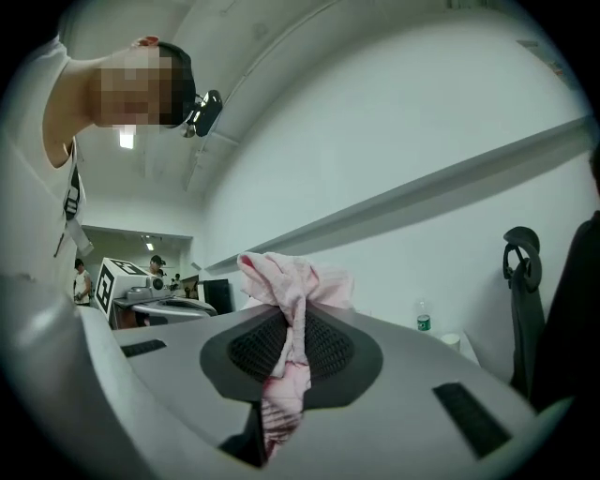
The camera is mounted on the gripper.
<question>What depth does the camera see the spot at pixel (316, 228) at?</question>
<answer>0.950 m</answer>
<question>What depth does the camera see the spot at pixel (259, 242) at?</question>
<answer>1.183 m</answer>
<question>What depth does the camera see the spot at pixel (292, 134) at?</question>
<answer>1.031 m</answer>
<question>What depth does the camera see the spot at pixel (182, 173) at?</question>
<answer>2.264 m</answer>
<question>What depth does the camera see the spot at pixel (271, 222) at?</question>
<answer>1.092 m</answer>
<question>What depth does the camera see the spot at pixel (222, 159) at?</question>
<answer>2.064 m</answer>
